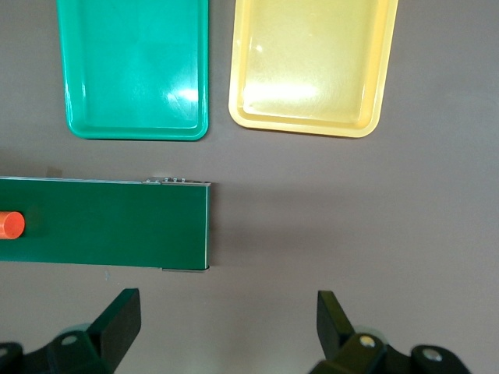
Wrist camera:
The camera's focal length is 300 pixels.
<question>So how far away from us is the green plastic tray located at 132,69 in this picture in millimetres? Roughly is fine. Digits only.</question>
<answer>539</answer>
